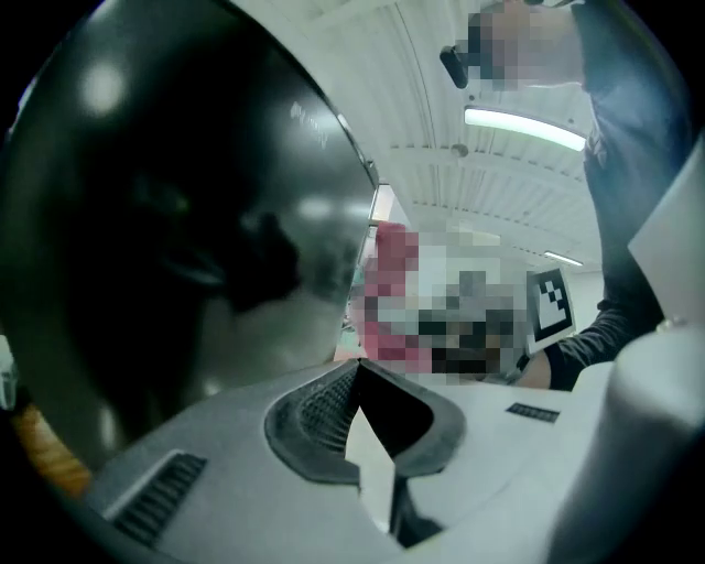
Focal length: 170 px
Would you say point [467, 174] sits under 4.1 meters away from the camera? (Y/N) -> Y
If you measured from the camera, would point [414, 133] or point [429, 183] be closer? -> point [414, 133]
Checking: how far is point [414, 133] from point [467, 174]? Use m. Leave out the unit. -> 1.15
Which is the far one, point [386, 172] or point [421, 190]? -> point [421, 190]
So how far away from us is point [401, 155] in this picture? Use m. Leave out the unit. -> 2.17
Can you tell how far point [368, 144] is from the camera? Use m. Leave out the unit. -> 1.96
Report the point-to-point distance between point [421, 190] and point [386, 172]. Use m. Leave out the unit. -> 1.10
